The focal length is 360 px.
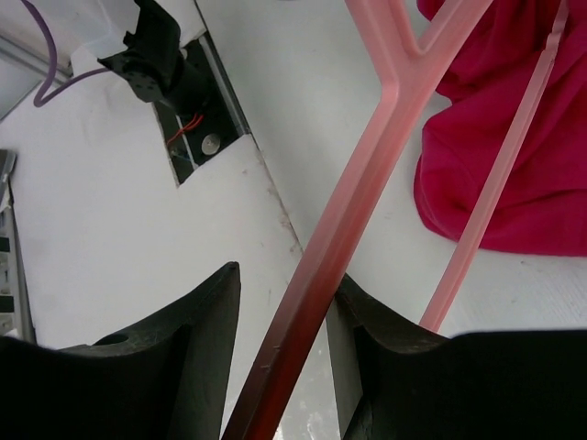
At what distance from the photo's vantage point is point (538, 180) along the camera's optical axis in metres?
0.272

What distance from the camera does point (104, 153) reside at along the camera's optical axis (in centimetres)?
58.6

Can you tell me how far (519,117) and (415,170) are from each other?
0.104 m

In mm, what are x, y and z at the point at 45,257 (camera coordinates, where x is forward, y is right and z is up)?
(608, -423, -59)

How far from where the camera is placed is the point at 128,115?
57.6 centimetres

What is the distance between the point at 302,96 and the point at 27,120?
628 mm

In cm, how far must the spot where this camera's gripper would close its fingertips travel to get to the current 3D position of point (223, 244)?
29.9

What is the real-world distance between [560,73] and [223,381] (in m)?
0.302

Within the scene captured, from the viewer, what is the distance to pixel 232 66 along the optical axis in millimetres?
493

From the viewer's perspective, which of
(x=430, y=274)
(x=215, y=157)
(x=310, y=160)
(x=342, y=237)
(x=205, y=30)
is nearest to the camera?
(x=342, y=237)

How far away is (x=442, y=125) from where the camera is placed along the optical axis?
0.977ft

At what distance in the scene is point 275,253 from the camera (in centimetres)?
40.1

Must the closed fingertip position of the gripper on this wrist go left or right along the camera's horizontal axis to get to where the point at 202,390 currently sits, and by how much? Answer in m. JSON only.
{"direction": "left", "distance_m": 0.017}

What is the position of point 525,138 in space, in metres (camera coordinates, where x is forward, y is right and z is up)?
(0.276, 0.177, 0.064)

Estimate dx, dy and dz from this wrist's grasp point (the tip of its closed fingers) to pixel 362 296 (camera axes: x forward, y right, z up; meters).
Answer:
(-0.047, 0.024, -0.002)

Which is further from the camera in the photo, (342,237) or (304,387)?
(304,387)

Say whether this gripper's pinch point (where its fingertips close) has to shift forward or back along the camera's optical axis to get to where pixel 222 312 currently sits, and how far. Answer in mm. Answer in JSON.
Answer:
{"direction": "back", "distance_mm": 41}

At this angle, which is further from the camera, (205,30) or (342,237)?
(205,30)

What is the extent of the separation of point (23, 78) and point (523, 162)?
0.871 meters

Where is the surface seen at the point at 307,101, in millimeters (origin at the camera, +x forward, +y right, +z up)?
(425, 15, 142)

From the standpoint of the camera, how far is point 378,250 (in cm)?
35.2

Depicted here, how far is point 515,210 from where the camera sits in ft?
0.932

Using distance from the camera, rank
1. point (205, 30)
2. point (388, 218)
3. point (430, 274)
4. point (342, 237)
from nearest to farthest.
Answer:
point (342, 237) → point (430, 274) → point (388, 218) → point (205, 30)

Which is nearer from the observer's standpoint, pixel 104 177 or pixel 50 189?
pixel 104 177

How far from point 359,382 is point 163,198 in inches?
18.93

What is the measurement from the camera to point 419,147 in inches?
13.98

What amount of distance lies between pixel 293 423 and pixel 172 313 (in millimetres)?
314
